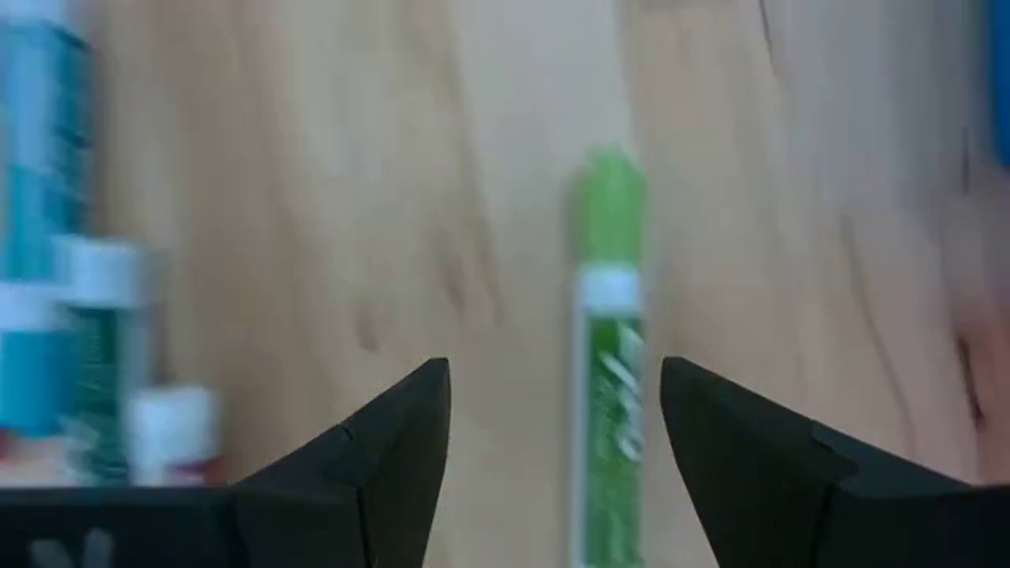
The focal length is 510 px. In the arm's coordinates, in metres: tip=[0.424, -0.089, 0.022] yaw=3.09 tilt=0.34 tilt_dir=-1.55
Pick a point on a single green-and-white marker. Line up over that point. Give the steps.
Single green-and-white marker: pixel (611, 366)
Where the gripper would land: (548, 351)
Offset right in the picture ≈ 0.015 m
Offset up in the picture ≈ -0.002 m
Picture right, in the arm's axes = (cos(yaw), sin(yaw)) = (cos(3.09), sin(3.09)) = (-0.999, 0.052)
Picture up, in the arm's axes = (-sin(yaw), cos(yaw)) = (-0.052, -0.999)
Move = offset right * picture right + offset up * picture up = 0.015 * (-0.999, 0.052) + (-0.002) * (-0.052, -0.999) = (-0.015, 0.003) m
Goal = tip + move = (0.424, -0.089) + (-0.015, 0.003) = (0.409, -0.086) m
Length of the move = sqrt((-0.015)^2 + 0.003^2) = 0.015 m
Already lined up (within 0.02 m)? 0.015 < 0.02, so yes
